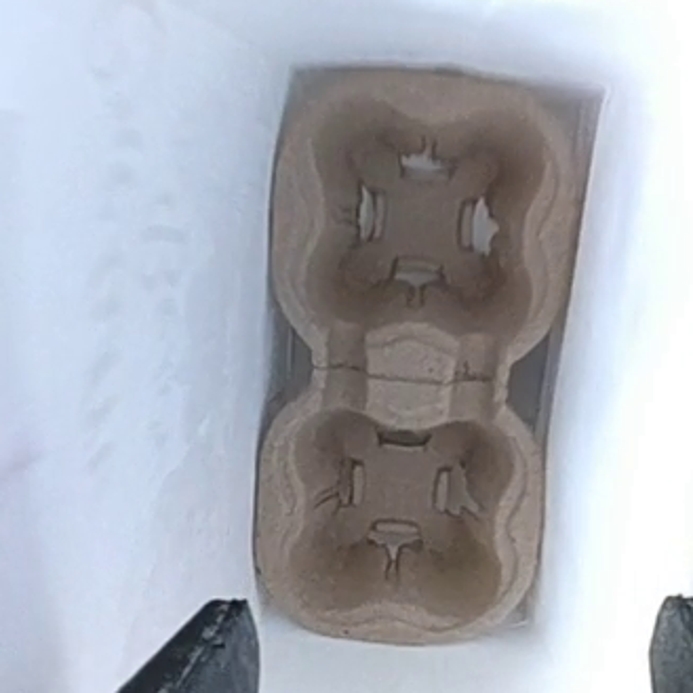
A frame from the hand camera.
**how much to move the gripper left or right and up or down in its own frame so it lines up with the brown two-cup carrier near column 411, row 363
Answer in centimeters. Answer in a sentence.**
Move 1.3cm to the left and 4.6cm down.

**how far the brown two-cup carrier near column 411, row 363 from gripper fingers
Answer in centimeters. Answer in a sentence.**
Distance is 16.0cm.

